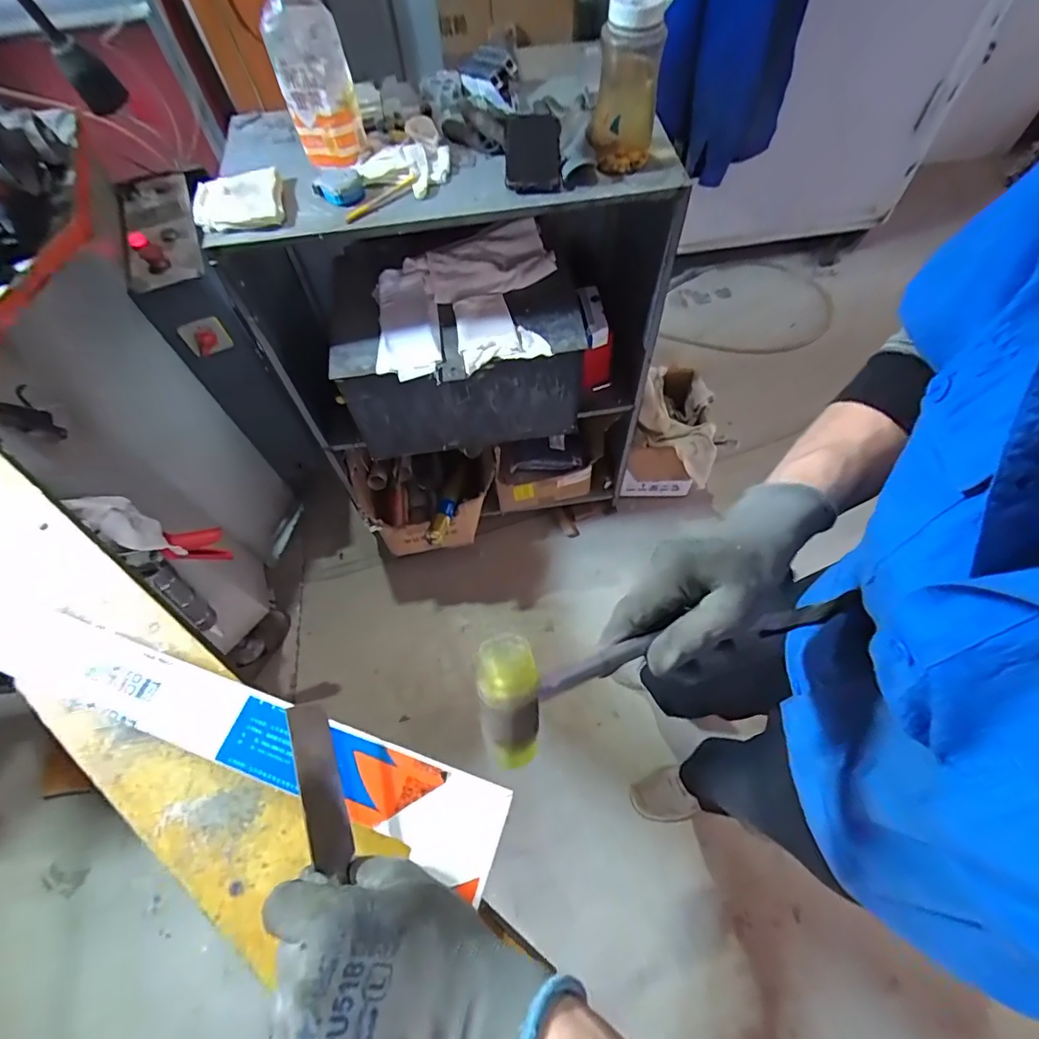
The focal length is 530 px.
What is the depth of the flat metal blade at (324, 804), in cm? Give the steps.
Endpoints: (308, 704), (339, 881)
Real size ≈ 11.0 cm
Size in pixels = √((339 - 308)² + (881 - 704)²) = 180 px
Depth = focal length × real size / size in pixels = 530 × 11.0 / 180 = 32.4 cm
